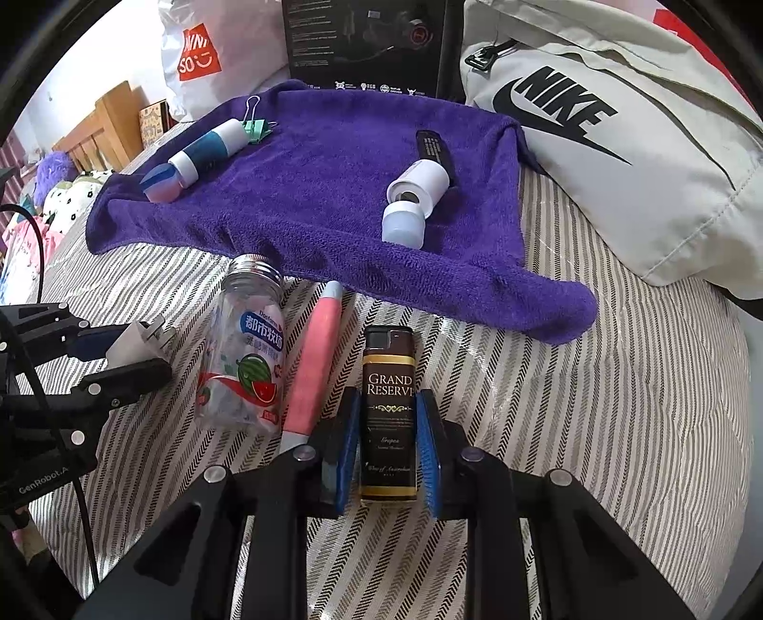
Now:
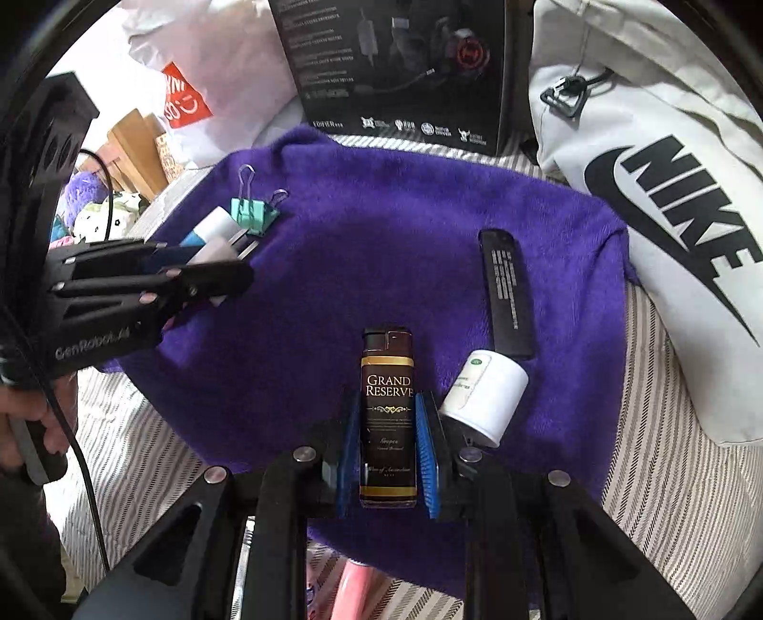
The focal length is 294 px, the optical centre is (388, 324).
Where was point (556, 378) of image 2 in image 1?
[473, 197]
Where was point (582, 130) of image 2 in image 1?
[492, 78]
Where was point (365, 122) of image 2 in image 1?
[338, 85]
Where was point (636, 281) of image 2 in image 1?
[536, 165]
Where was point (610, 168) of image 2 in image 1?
[508, 93]
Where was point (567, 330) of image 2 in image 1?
[478, 176]
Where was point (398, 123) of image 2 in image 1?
[363, 85]
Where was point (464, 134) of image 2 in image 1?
[411, 92]
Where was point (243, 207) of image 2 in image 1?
[246, 125]
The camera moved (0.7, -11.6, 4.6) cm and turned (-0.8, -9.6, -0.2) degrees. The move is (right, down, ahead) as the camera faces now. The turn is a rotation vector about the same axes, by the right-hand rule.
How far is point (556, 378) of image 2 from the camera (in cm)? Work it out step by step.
In image 1: (473, 197)
Lens distortion: too large to triangulate
Estimated depth ≈ 12.5 cm
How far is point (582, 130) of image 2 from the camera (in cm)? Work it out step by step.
In image 1: (492, 78)
Lens distortion: too large to triangulate
Estimated depth ≈ 13.0 cm
